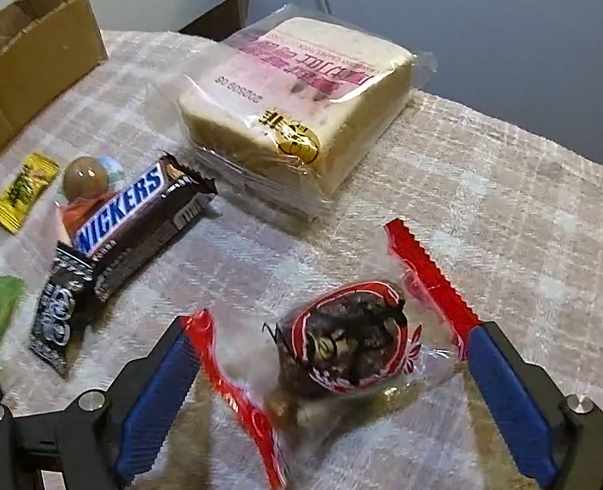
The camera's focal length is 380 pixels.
Seen from the camera, the wrapped bread loaf @ column 299, row 104 lies at a depth of 15 centimeters.
Looking through the camera, the red-edged snack bag @ column 348, row 348 is about 10 centimeters away.
The direct distance between pixel column 469, row 0 and pixel column 310, row 268 works out to 52 centimeters.
Of pixel column 469, row 0 and pixel column 131, row 236, the one farther from the camera is pixel column 469, row 0.
